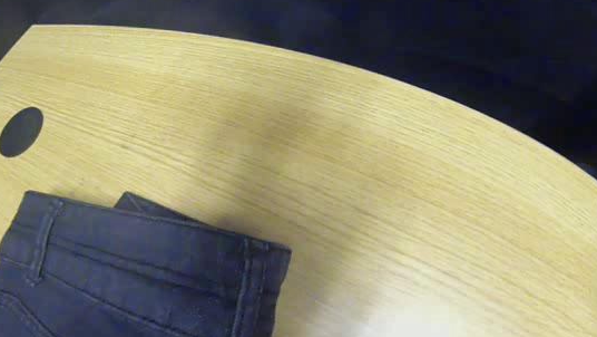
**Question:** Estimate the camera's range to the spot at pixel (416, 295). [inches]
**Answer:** 6.7 in

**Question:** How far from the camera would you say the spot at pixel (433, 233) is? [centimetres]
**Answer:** 18.4 cm

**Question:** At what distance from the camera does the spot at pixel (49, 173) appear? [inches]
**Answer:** 9.0 in

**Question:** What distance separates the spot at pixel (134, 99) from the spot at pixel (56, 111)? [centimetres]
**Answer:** 8.4 cm

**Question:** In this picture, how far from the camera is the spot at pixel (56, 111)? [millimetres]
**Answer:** 260 mm

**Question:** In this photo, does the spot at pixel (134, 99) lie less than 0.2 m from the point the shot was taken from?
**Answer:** no

